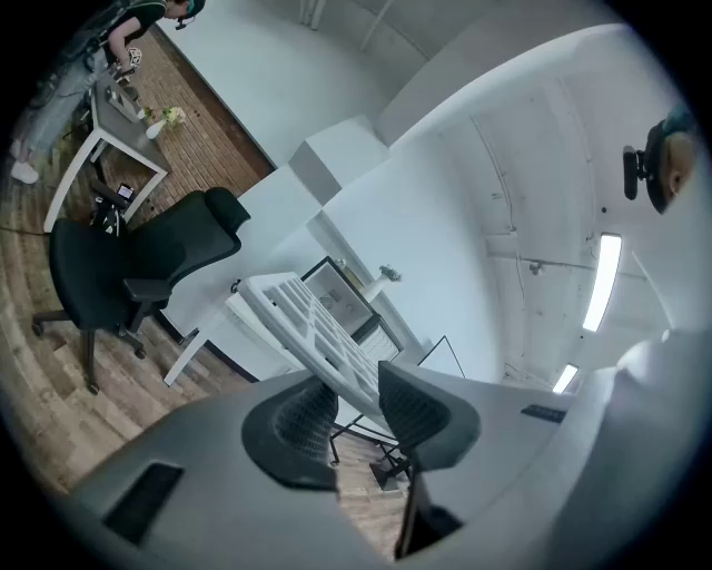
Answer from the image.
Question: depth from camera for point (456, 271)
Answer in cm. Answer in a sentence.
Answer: The depth of point (456, 271) is 173.9 centimeters.

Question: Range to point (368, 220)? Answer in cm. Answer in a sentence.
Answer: Point (368, 220) has a depth from the camera of 125.9 centimeters.

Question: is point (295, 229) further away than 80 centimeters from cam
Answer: Yes

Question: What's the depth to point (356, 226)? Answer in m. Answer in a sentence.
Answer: Point (356, 226) is at a depth of 1.229 meters.

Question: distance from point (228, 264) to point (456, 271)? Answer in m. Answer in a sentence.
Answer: The distance of point (228, 264) from point (456, 271) is about 2.116 meters.

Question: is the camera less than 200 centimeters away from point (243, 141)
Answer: Yes

